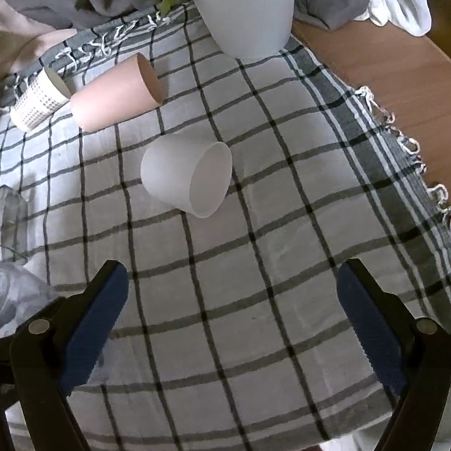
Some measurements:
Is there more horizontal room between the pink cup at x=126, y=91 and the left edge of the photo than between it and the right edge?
no

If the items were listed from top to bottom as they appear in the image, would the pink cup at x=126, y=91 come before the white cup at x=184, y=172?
yes

